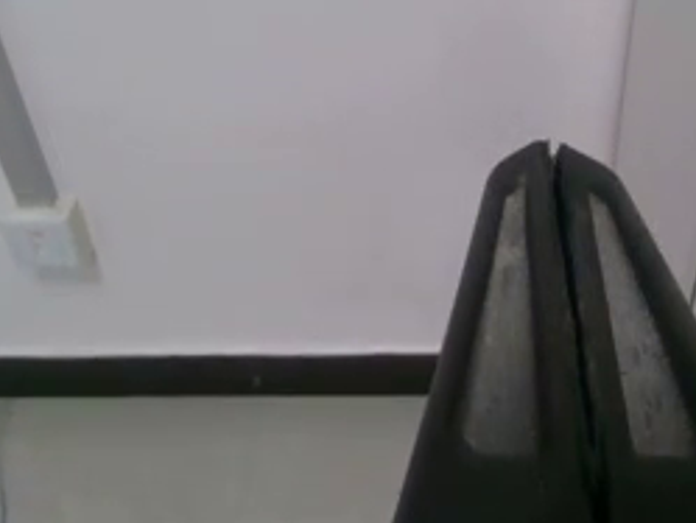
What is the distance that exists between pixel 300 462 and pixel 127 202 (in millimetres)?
323

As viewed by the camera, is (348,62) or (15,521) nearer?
(348,62)

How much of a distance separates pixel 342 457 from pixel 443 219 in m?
0.29

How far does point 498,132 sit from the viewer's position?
2.527 feet

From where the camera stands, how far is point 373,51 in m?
0.73

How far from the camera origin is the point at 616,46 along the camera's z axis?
70.7 centimetres

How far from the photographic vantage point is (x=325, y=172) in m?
0.82

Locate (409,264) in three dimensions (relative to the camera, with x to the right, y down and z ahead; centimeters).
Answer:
(6.0, 0.3, 88.4)

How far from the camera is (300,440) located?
0.98 m

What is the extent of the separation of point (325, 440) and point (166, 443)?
0.543ft

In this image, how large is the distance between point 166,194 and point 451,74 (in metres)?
0.28

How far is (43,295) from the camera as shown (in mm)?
940

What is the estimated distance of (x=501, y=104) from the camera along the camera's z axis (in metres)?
0.76

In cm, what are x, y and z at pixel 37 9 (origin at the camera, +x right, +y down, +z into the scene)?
(-24.0, -19.7, 73.2)

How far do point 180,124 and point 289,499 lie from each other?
0.39m

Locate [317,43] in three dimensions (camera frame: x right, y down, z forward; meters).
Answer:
(-0.025, -0.176, 0.734)

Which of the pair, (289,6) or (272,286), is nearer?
(289,6)

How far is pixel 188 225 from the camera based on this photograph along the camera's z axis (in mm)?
866

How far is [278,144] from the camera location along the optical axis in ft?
2.62

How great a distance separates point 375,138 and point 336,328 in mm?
242
